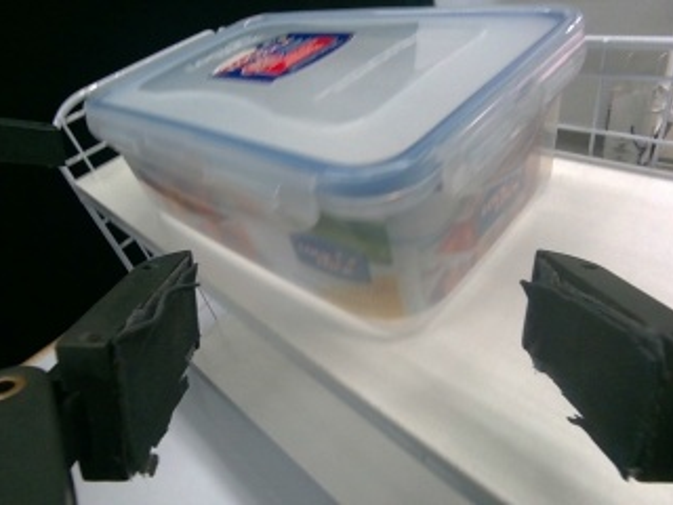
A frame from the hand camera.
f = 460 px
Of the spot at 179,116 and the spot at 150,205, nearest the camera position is the spot at 179,116.
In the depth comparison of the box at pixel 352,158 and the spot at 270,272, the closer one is the box at pixel 352,158.
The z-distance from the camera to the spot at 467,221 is 15.0 centimetres.
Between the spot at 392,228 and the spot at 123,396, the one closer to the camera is the spot at 123,396.
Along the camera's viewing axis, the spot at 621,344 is 7.2 centimetres out.
